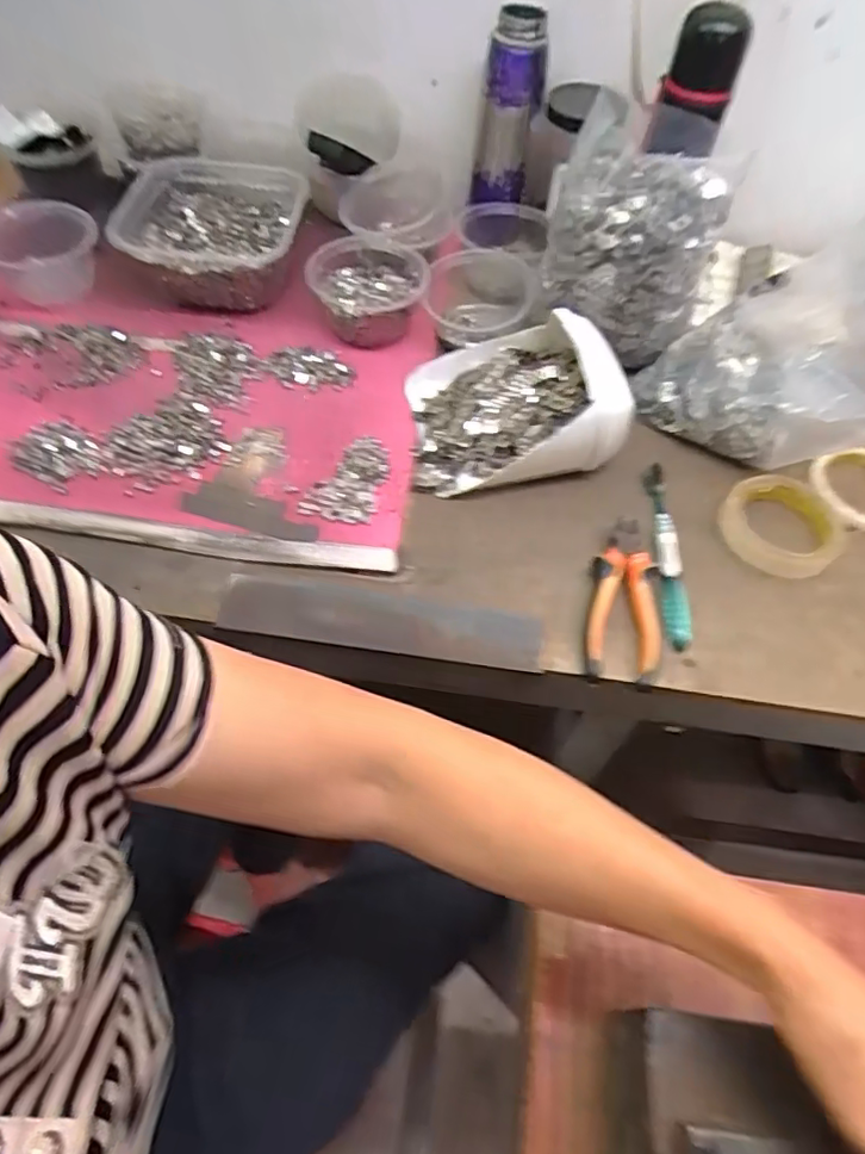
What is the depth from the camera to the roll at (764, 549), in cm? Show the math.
Edges: (717, 527), (844, 527)
True size parallel to the image plane ~ 11.0 cm
Size in the image = 844 - 717 = 127 px
Focal length ~ 690 px
Depth = focal length * true size / size in the image = 690 * 11.0 / 127 = 59.8 cm
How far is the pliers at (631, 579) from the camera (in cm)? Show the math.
Edges: (637, 526), (637, 680)
True size parallel to the image plane ~ 12.2 cm
Size in the image = 680 - 526 = 154 px
Depth = focal length * true size / size in the image = 690 * 12.2 / 154 = 54.7 cm
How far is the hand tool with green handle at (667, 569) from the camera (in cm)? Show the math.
Edges: (650, 466), (682, 651)
True size parallel to the image plane ~ 15.9 cm
Size in the image = sqrt((682 - 650)**2 + (651 - 466)**2) = 188 px
Depth = focal length * true size / size in the image = 690 * 15.9 / 188 = 58.4 cm
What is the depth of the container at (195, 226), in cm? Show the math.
Edges: (104, 228), (299, 228)
True size parallel to the image plane ~ 20.6 cm
Size in the image = 299 - 104 = 195 px
Depth = focal length * true size / size in the image = 690 * 20.6 / 195 = 72.9 cm
